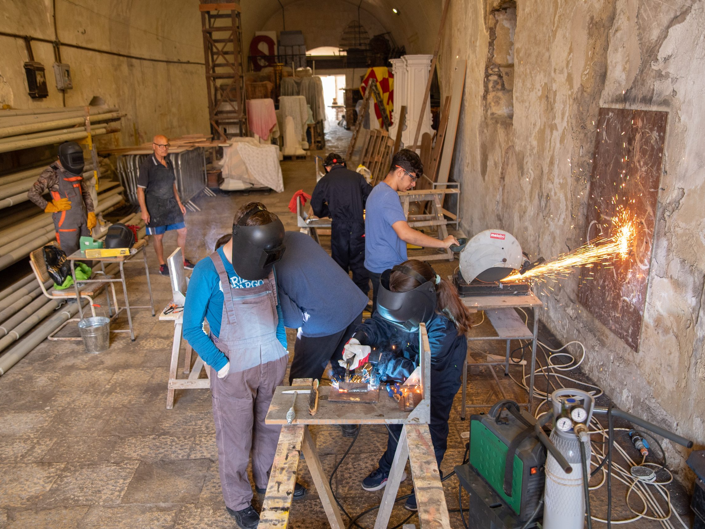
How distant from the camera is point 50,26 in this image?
28.2 feet

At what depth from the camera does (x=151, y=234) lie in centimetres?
688

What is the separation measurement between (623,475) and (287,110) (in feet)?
50.7

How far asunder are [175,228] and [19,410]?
3.21 m

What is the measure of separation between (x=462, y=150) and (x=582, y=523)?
703 centimetres

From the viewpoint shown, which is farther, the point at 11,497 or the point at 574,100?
the point at 574,100

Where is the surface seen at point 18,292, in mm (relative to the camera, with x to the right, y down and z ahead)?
(-3527, 298, 5715)

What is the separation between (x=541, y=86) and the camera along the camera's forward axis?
5.30 m

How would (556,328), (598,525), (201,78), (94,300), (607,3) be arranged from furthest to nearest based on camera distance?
1. (201,78)
2. (94,300)
3. (556,328)
4. (607,3)
5. (598,525)

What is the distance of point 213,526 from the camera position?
9.84 ft

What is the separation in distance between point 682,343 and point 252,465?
8.44ft

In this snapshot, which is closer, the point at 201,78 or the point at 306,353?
the point at 306,353

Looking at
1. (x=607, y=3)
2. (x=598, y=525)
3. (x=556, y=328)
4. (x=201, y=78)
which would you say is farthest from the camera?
(x=201, y=78)

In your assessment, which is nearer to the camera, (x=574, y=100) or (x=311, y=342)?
(x=311, y=342)

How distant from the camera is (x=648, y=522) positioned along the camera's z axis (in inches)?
115

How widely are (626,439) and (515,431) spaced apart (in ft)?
5.46

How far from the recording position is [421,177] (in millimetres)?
10190

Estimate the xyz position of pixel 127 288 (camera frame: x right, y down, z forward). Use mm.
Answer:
(-2767, 290, 6670)

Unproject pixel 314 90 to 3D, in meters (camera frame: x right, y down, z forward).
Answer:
(-1.38, -6.20, 19.44)

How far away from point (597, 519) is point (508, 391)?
1.33 metres

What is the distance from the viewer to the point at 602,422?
3809 millimetres

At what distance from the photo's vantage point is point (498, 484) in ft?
8.02

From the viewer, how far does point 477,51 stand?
300 inches
